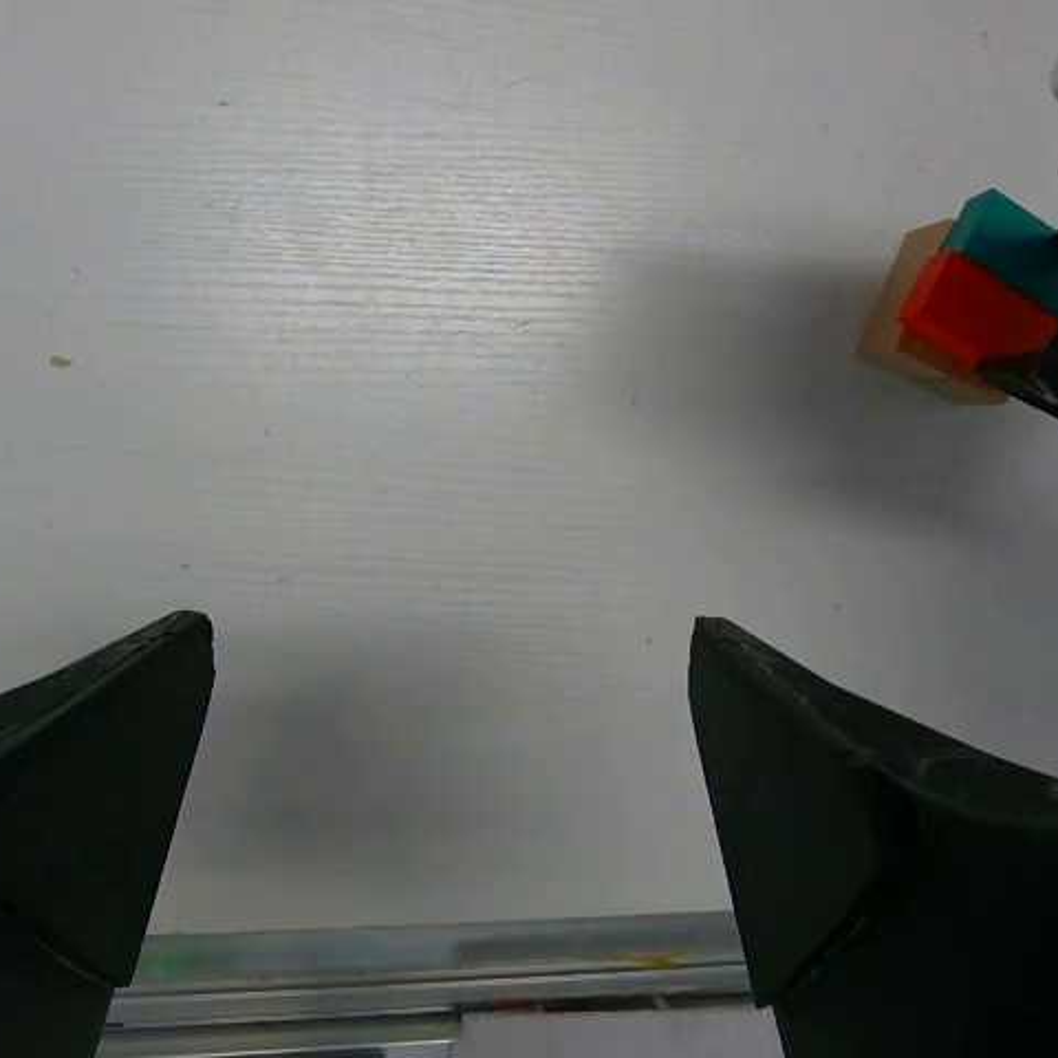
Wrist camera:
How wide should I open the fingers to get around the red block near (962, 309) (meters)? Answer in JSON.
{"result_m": 0.03}
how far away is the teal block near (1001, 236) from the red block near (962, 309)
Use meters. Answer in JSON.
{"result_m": 0.03}
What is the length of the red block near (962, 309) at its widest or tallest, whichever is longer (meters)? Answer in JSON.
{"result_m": 0.04}
